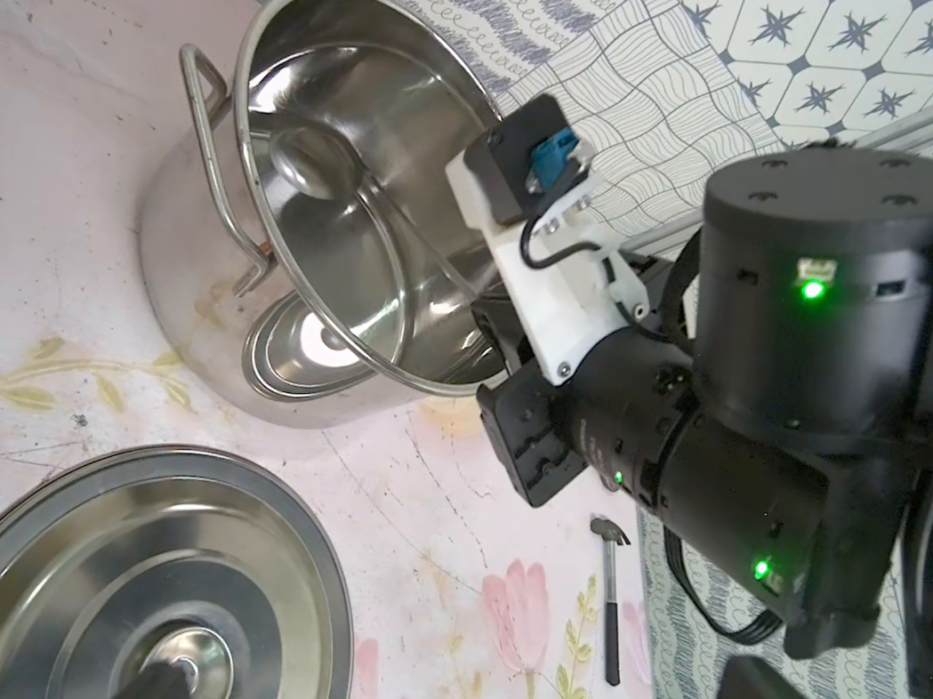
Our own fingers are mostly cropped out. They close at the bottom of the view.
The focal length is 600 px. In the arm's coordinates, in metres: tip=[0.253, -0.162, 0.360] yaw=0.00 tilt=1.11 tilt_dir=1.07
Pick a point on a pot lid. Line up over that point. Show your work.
Pot lid: pixel (159, 555)
Spot straight below the gripper: (11, 666)
Error right in the picture: about 0.062 m
Error up in the picture: about 0.057 m
Picture right, in the arm's axes = (cos(yaw), sin(yaw)) = (cos(0.00), sin(0.00)) = (1.000, 0.000)
Picture up, in the arm's axes = (-sin(yaw), cos(yaw)) = (0.000, 1.000)
Move = error right * picture right + error up * picture up = 0.062 * (1.000, 0.000) + 0.057 * (0.000, 1.000) = (0.062, 0.057) m
New position = tip + move = (0.253, -0.162) + (0.062, 0.057) = (0.315, -0.105) m
Length of the move = sqrt(0.062^2 + 0.057^2) = 0.084 m
Already lined up (within 0.02 m)? 0.084 >= 0.02, so no
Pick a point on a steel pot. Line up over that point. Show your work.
Steel pot: pixel (254, 210)
Spot straight below the gripper: (11, 666)
Error right in the picture: about 0.020 m
Error up in the picture: about 0.189 m
Picture right, in the arm's axes = (cos(yaw), sin(yaw)) = (cos(0.00), sin(0.00)) = (1.000, 0.000)
Picture up, in the arm's axes = (-sin(yaw), cos(yaw)) = (0.000, 1.000)
Move = error right * picture right + error up * picture up = 0.020 * (1.000, 0.000) + 0.189 * (0.000, 1.000) = (0.020, 0.189) m
New position = tip + move = (0.253, -0.162) + (0.020, 0.189) = (0.273, 0.027) m
Length of the move = sqrt(0.020^2 + 0.189^2) = 0.190 m
Already lined up (within 0.02 m)? 0.190 >= 0.02, so no
